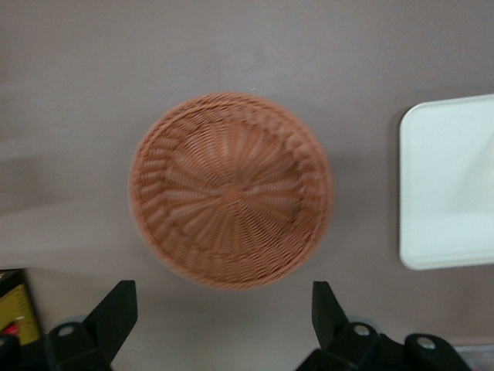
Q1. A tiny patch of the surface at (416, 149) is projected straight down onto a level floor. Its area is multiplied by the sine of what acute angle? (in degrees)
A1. 89 deg

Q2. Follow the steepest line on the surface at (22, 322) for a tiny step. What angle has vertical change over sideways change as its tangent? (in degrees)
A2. 89 deg

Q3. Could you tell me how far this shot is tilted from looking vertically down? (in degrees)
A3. 14 deg

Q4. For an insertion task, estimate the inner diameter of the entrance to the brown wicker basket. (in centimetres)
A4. 27.3 cm

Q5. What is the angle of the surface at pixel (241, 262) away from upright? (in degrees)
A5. 48 deg

